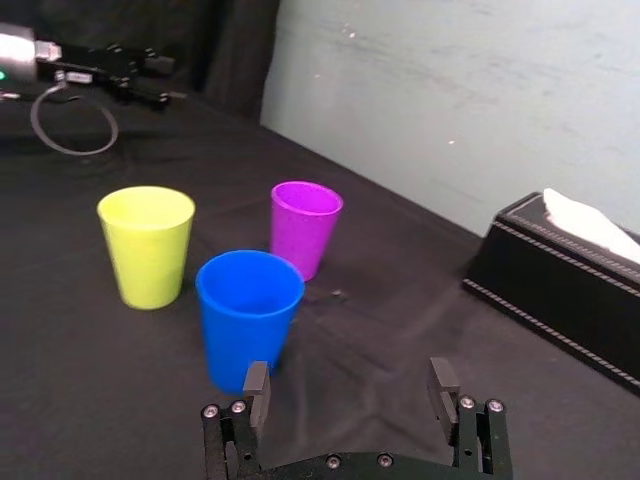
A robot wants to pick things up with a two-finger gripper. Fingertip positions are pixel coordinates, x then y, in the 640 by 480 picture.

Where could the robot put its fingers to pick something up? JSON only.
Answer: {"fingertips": [[85, 242], [205, 239]]}

